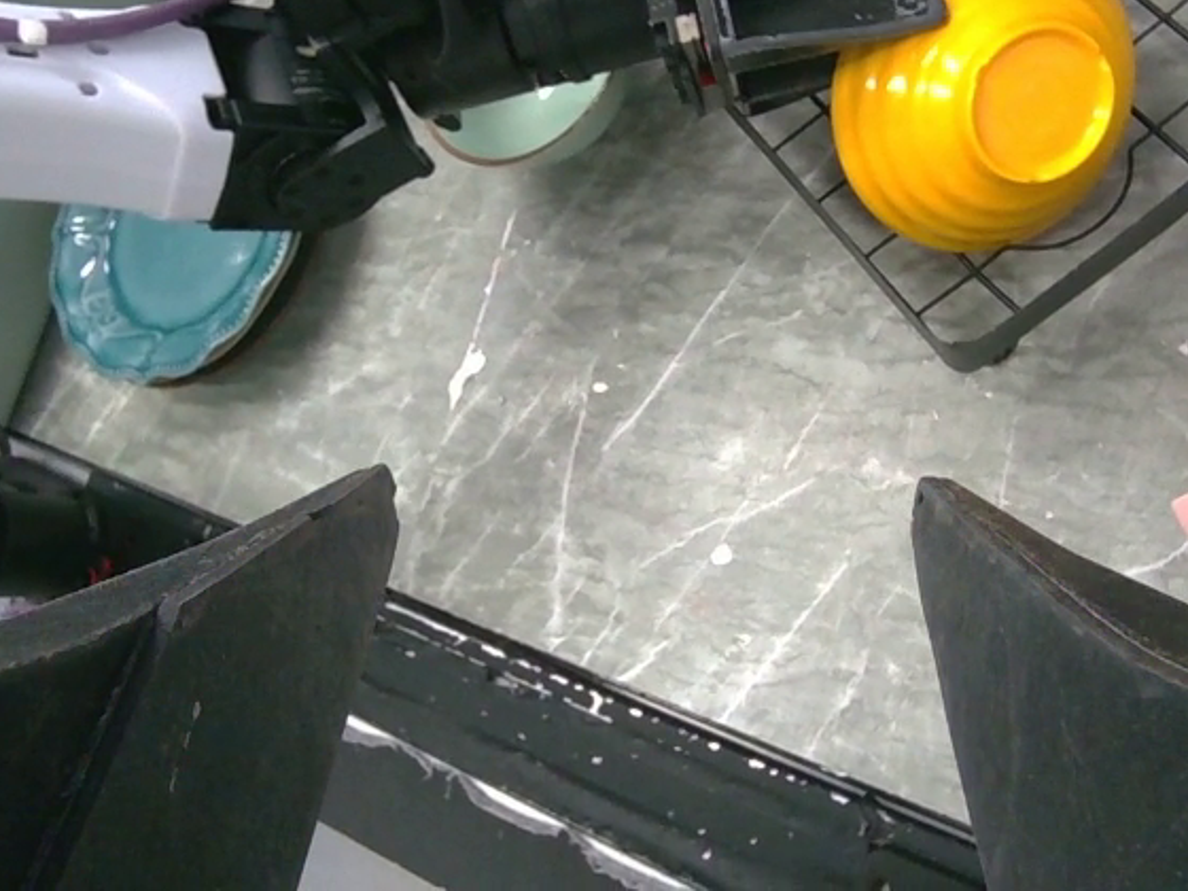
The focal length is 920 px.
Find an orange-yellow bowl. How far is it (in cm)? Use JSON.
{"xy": [981, 105], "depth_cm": 32.6}
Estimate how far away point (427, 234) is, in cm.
53.4
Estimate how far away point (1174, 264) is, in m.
0.385
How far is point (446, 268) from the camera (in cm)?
52.4
